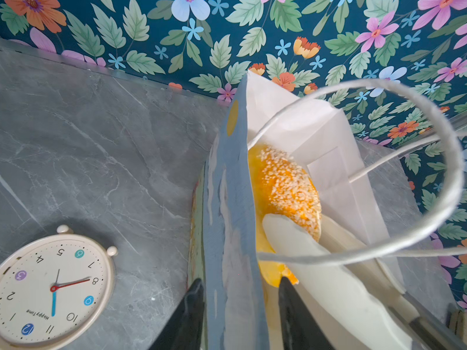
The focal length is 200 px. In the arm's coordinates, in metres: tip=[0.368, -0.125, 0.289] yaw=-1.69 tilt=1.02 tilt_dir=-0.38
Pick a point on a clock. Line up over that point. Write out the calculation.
Clock: at (46, 292)
Where the gripper would land: (234, 290)
Gap right in the picture ≈ -0.157 m
Gap up in the picture ≈ 0.000 m
Picture right, in the arm's axes = (cos(yaw), sin(yaw)) = (cos(-1.69), sin(-1.69)) = (-0.119, -0.993)
Picture up, in the arm's axes = (-sin(yaw), cos(yaw)) = (0.993, -0.119)
Move = gap right * picture right + gap up * picture up = -0.157 * (-0.119, -0.993) + 0.000 * (0.993, -0.119) = (0.019, 0.156) m
New position = tip + move = (0.368, -0.125) + (0.019, 0.156) = (0.387, 0.031) m
Distance to move = sqrt(0.019^2 + 0.156^2) = 0.157 m
Lined up before moving (within 0.02 m)? 0.157 >= 0.02, so no
